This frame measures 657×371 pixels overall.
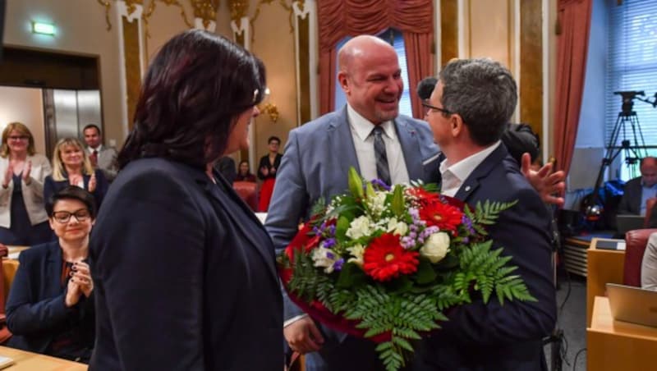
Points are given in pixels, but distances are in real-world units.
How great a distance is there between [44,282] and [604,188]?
583 centimetres

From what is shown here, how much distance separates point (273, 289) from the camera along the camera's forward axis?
1135 millimetres

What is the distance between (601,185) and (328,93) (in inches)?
155

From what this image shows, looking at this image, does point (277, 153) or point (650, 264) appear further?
point (277, 153)

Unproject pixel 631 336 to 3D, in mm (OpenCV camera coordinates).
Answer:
(1196, 594, 2219)

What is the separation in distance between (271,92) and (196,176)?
832 cm

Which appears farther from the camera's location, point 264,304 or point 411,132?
point 411,132

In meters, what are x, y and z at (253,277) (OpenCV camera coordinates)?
(-0.14, 0.17, 1.07)

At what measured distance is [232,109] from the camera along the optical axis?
1.05 m

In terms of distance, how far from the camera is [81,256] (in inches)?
96.9

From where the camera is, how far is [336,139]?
6.12 feet

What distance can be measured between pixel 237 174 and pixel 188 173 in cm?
818

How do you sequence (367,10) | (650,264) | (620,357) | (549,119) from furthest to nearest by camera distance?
(367,10), (549,119), (650,264), (620,357)

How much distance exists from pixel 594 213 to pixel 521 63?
1.88m

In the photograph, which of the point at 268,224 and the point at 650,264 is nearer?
the point at 268,224

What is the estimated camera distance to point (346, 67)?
1.89 metres

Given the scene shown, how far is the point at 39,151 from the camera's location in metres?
7.90

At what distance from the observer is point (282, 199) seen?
184 centimetres

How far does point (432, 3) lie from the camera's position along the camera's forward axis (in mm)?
7180

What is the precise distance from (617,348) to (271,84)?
761cm

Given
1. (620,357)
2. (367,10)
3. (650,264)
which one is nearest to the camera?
(620,357)

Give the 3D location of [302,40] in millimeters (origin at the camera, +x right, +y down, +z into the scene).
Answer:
(-397, -2225, 8641)

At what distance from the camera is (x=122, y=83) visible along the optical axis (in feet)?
27.2
